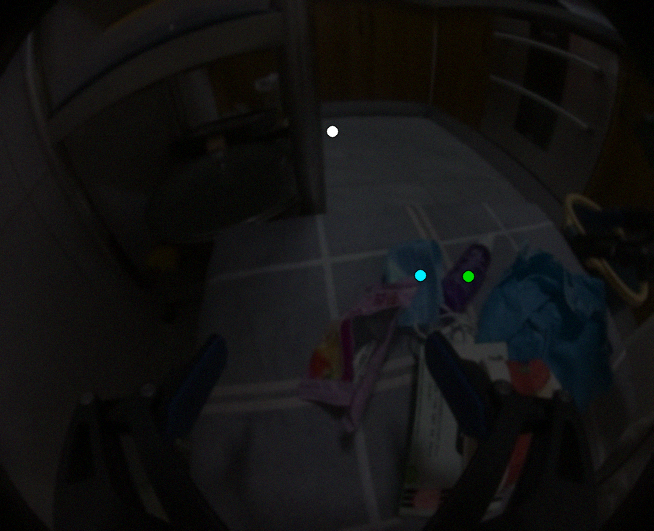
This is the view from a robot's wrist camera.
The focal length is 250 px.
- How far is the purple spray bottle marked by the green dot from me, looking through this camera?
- Approximately 200 mm.
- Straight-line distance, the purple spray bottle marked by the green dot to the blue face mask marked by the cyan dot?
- About 49 mm.
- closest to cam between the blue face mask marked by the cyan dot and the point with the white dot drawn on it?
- The blue face mask marked by the cyan dot is closest.
